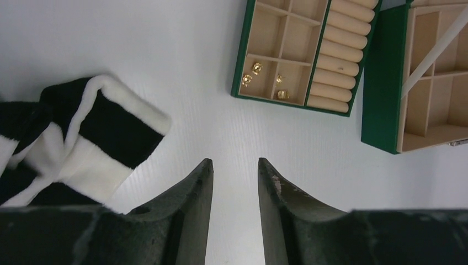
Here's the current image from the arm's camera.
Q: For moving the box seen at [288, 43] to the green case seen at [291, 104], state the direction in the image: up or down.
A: Down.
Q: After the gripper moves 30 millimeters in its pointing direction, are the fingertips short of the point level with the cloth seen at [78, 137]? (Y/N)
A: Y.
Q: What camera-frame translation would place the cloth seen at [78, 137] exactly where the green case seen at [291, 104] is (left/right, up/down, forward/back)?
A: 231 millimeters right, 39 millimeters up, 36 millimeters forward.
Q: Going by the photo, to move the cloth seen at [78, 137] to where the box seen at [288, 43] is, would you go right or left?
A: Right.
